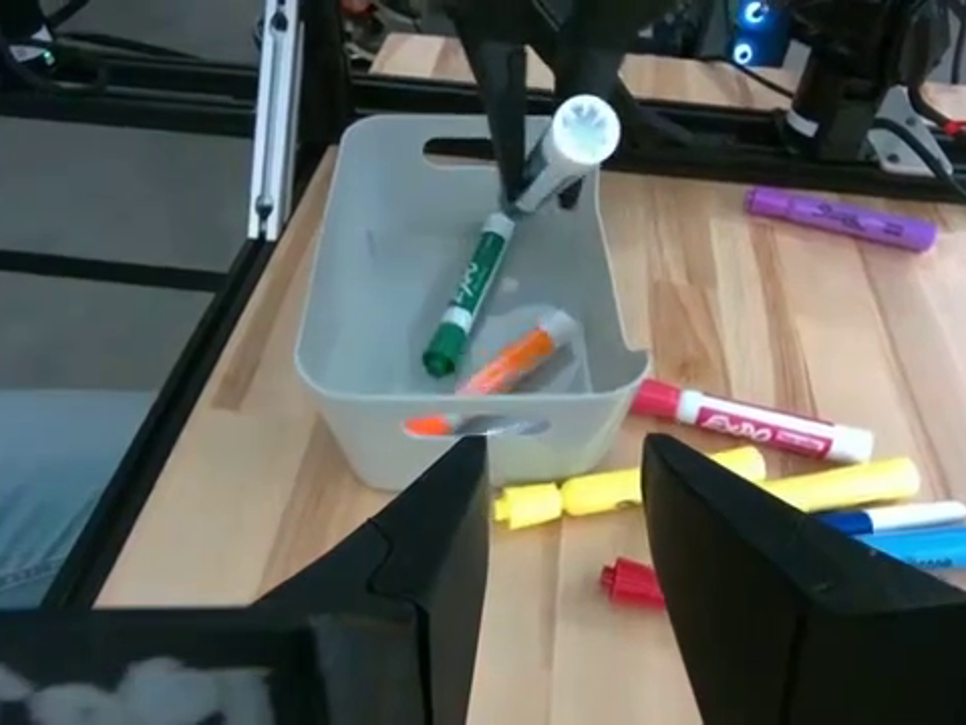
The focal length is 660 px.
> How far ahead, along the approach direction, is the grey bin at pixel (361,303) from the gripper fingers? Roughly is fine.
Close to 25 centimetres.
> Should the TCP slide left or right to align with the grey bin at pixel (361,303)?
Left, that's it.
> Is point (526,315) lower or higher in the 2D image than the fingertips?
Point (526,315) is higher in the 2D image.
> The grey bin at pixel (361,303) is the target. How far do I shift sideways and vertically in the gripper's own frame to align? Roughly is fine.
It's 9 centimetres to the left and 4 centimetres down in the gripper's frame.
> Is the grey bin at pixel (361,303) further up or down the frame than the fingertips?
In the frame, the grey bin at pixel (361,303) appears further up.
